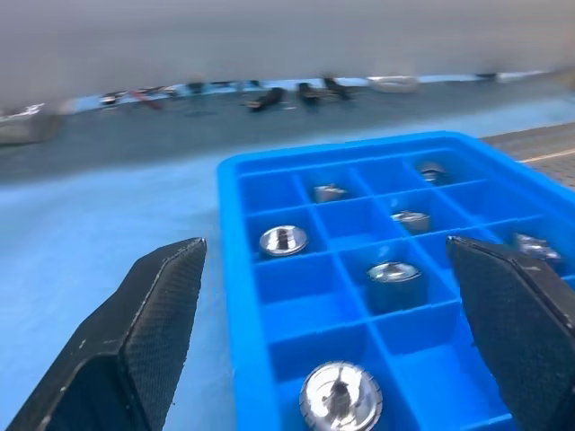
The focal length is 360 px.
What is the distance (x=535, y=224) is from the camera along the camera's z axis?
0.816ft

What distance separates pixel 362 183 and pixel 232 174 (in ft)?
0.36

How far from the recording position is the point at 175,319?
0.259ft

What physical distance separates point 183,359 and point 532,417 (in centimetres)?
7.4

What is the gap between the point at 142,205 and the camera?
0.37 meters

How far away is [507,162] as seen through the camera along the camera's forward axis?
282mm

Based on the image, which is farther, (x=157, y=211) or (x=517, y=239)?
(x=157, y=211)

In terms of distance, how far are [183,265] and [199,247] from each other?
0.01m

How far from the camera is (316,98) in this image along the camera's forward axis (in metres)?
0.66

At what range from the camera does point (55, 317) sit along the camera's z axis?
24.7 cm

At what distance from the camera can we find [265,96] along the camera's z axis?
65.0 cm

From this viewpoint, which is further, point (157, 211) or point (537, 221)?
point (157, 211)

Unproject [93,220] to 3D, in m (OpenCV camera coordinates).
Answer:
(-0.194, 0.001, 0.355)

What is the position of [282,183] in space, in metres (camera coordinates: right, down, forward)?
(-0.004, -0.031, 0.309)

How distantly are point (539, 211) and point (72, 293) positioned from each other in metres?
0.35

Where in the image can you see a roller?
(340,395)

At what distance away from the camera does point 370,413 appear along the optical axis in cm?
15.3

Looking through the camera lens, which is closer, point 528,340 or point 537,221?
point 528,340
